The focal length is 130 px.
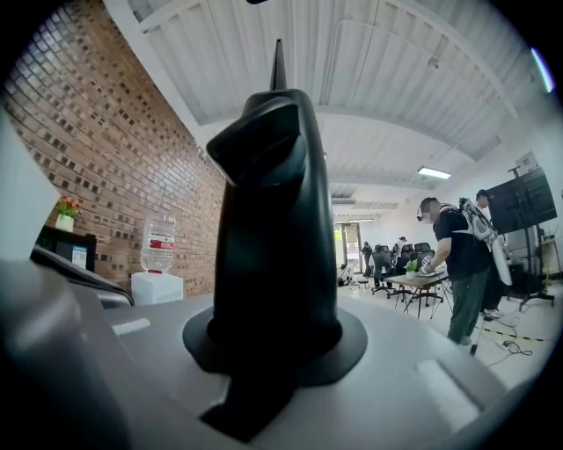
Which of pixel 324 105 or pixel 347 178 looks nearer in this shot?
pixel 324 105

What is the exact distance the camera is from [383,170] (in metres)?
2.275

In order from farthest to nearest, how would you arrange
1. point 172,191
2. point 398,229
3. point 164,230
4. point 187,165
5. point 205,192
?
point 398,229
point 205,192
point 187,165
point 172,191
point 164,230

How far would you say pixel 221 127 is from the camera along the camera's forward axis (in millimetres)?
1330

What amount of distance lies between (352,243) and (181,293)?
166.27 inches

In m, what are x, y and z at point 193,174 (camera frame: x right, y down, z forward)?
(-0.988, -0.517, 1.288)

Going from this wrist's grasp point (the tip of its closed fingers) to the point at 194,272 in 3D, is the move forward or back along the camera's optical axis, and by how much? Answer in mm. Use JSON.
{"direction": "forward", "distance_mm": 1169}

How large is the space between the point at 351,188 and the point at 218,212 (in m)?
2.978

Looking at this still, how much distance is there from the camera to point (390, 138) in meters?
1.506

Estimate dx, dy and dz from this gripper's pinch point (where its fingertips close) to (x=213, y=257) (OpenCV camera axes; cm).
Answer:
(-94.1, 46.5, 157.1)

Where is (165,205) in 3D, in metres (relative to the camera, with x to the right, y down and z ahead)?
(-1.009, -0.133, 0.934)

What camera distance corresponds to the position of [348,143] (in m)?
1.776

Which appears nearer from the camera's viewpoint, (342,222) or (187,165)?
(187,165)

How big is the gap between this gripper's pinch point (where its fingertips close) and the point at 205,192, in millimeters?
1762

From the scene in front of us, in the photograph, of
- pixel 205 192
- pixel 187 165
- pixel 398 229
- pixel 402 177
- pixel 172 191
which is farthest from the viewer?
pixel 398 229

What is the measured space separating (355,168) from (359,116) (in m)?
1.321

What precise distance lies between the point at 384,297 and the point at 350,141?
2913mm

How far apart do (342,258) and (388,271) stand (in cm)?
166.1

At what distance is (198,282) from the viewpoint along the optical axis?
1310 millimetres

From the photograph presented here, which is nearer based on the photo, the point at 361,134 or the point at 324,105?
the point at 324,105

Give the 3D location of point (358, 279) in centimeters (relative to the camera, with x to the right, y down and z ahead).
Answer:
(234.1, 180.0, 355.7)

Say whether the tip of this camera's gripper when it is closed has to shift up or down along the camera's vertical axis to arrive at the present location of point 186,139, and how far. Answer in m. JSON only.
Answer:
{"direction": "up", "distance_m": 0.913}

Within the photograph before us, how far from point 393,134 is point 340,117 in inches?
40.13

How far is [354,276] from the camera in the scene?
147.27 inches

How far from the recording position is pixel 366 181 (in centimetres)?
255.0

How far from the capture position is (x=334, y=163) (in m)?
2.256

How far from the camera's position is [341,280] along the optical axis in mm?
3557
